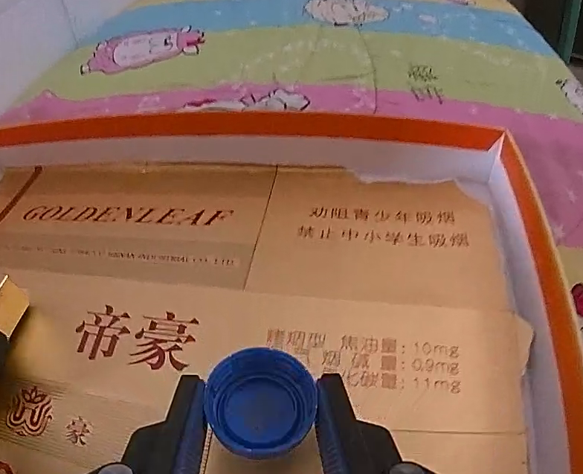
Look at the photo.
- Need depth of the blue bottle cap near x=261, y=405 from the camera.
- Estimated at 4.6 in.
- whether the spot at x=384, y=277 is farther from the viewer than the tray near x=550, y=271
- yes
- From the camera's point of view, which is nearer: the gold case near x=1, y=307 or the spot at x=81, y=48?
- The gold case near x=1, y=307 is nearer.
